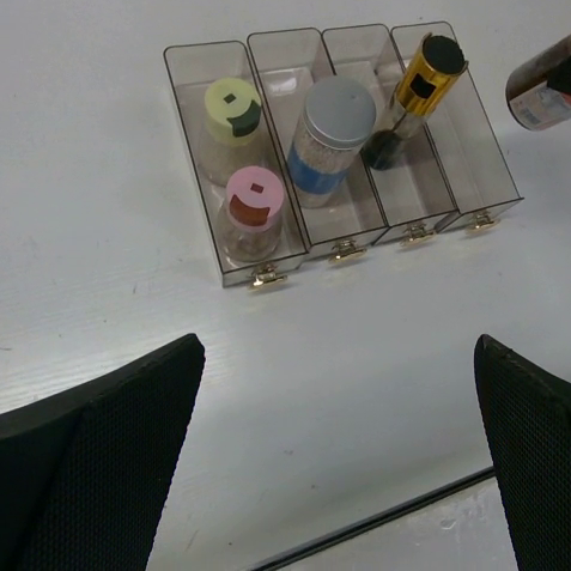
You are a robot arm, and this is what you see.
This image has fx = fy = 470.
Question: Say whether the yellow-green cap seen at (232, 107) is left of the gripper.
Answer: yes

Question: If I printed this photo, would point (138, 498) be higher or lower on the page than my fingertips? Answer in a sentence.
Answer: Point (138, 498) is lower in the photo.

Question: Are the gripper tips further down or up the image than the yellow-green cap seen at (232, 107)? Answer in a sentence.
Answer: The gripper tips are further down in the image.

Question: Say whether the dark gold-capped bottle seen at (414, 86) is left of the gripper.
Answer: no

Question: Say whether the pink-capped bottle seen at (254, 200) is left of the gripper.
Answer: yes

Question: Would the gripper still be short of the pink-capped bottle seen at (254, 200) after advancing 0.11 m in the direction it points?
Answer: yes

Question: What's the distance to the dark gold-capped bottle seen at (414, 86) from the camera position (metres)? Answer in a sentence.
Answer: From the lens, the dark gold-capped bottle seen at (414, 86) is about 0.399 m away.

